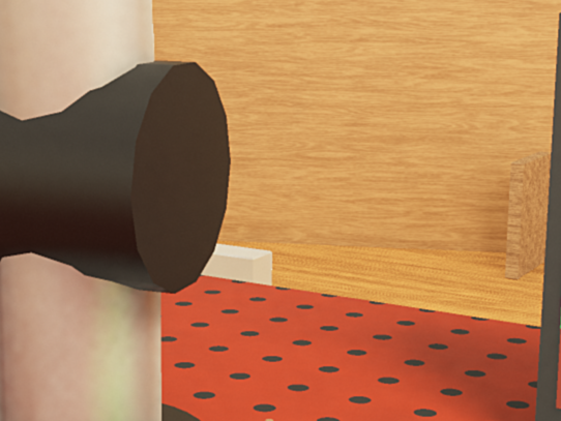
- the spot at pixel x=3, y=404 depth: 45 cm
- viewer distance to the spot at pixel x=64, y=178: 40 cm
- depth margin the spot at pixel x=556, y=352 over the spot at pixel x=140, y=243: 15 cm
- camera depth of the spot at pixel x=404, y=410: 61 cm
- the spot at pixel x=82, y=167 z-depth: 40 cm
- sensor-to-spot at pixel x=29, y=299 distance: 43 cm
